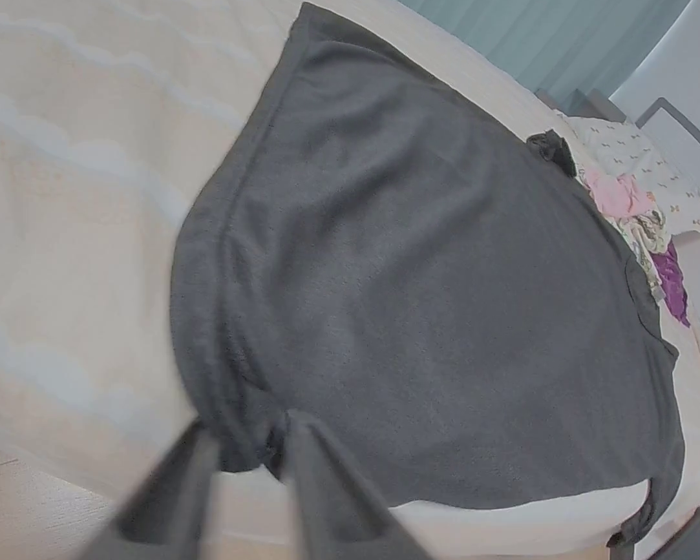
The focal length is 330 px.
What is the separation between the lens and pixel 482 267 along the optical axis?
8.05 inches

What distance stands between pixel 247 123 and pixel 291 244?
0.264 ft

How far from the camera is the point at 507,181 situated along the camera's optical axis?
1.073 ft

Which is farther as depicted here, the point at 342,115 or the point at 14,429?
the point at 342,115

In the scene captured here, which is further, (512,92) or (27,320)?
(512,92)

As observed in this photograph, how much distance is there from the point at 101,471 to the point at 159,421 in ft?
0.117

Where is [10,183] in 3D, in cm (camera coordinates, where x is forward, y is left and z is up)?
(7.4, 11.5, 3.2)

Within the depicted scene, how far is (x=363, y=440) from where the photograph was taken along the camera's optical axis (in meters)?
0.115

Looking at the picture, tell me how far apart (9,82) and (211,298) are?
0.472 ft

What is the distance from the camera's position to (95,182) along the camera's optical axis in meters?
0.095

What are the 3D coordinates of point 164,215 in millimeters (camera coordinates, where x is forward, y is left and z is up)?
(108, 67, 23)

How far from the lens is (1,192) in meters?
0.071

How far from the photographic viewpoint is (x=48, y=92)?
0.096 metres

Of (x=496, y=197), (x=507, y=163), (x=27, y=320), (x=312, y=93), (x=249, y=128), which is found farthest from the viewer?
(x=507, y=163)

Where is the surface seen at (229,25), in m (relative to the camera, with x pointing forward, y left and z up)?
(0.215, 0.086, 0.208)

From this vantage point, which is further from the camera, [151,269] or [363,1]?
[363,1]

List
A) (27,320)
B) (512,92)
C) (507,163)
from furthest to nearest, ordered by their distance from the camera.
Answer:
1. (512,92)
2. (507,163)
3. (27,320)

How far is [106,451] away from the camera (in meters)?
0.081

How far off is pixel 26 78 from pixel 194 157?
3.79 inches

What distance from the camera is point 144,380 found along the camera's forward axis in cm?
8.4

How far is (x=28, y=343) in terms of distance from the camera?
0.067m

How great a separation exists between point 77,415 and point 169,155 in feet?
0.353
